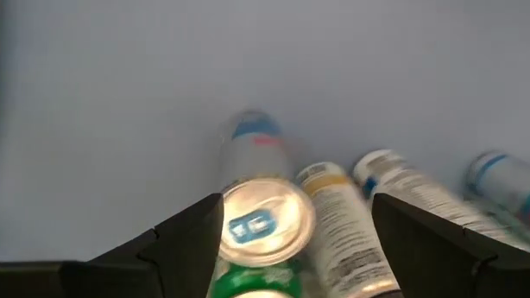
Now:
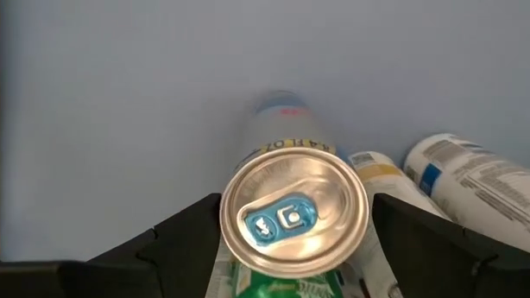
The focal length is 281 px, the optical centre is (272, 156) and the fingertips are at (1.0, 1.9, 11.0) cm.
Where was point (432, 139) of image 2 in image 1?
[375, 154]
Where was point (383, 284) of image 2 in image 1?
[326, 269]
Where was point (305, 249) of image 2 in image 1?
[269, 246]
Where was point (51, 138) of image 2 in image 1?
[43, 140]
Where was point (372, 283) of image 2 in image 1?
[319, 269]
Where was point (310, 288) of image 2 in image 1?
[275, 272]
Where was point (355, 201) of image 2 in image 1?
[303, 214]
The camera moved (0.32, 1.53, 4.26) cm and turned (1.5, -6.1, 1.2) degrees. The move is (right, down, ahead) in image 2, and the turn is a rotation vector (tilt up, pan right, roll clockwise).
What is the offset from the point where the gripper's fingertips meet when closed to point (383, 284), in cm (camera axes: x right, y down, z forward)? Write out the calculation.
Same point in image 1: (326, 269)
Lens distortion: small
With the camera's turn undone = (326, 269) rotated by (-1.5, 6.1, -1.2) degrees = (361, 279)
Shift in x = 361 - 383 = -22 px
Pixels from centre = 361 - 272 = 89 px
Depth = (focal length × move right - pixels from centre × move ahead) / shift = (281 × 0.32 - 89 × 4.26) / (-22) = (89.92 - 379.14) / (-22) = -289.22 / (-22) = 13.1 cm
Right of the camera = (x - centre x) × depth / focal length = (383 - 272) × 13.1 / 281 = 5.2 cm
Down from the camera = (y - centre y) × depth / focal length = (284 - 156) × 13.1 / 281 = 6.0 cm
From the fingertips = (right, down, depth) - fingertips = (5.2, 6.0, 13.1) - (1.0, 1.9, 11.0) = (4.2, 4.1, 2.1) cm
Between the fingers? no
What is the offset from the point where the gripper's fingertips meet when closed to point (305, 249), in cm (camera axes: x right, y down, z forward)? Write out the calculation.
Same point in image 1: (269, 246)
Lens distortion: small
With the camera's turn undone = (269, 246) rotated by (-1.5, 6.1, -1.2) degrees = (301, 254)
Shift in y = 254 - 249 = 5 px, too small to triangulate
Depth by eye ≈ 10.1 cm
Right of the camera = (x - centre x) × depth / focal length = (305 - 272) × 10.1 / 281 = 1.2 cm
Down from the camera = (y - centre y) × depth / focal length = (249 - 156) × 10.1 / 281 = 3.3 cm
From the fingertips = (right, down, depth) - fingertips = (1.2, 3.3, 10.1) - (1.0, 1.9, 11.0) = (0.2, 1.4, -0.9) cm
Between the fingers? maybe
